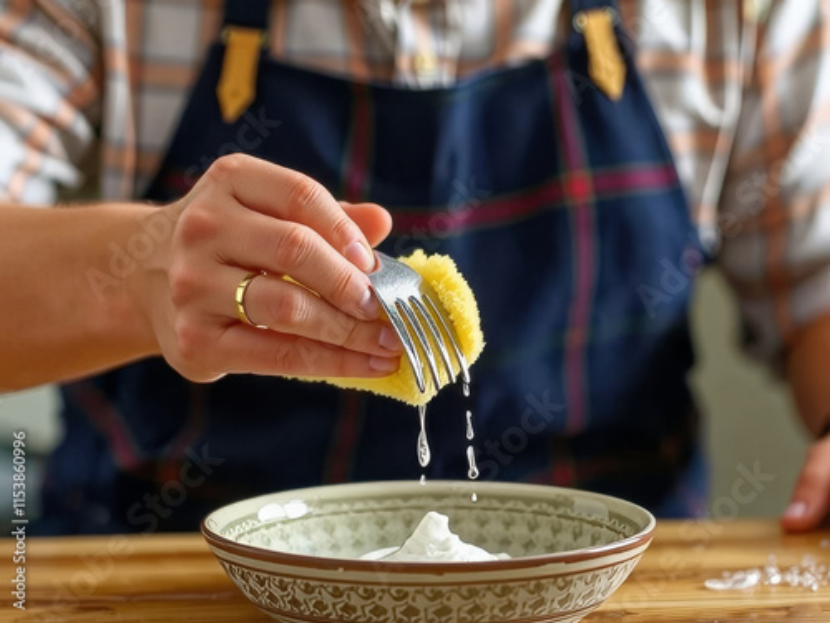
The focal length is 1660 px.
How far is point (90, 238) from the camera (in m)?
0.769
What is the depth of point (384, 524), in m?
0.731
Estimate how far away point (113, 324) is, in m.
0.774
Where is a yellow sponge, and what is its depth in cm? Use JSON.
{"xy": [458, 318], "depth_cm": 67.9}
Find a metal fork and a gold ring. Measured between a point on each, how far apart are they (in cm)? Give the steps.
Metal fork: pixel (417, 319), depth ~ 66.0 cm
Gold ring: pixel (243, 299), depth ~ 67.7 cm
Gap across the image ~ 7.2 cm
Depth gap = 67.7 - 66.0 = 1.7 cm
Straight-line distance = sqrt(gap across the image**2 + depth gap**2) = sqrt(7.2**2 + 1.7**2) = 7.4 cm
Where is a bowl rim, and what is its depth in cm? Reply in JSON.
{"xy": [429, 565], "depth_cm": 59.3}
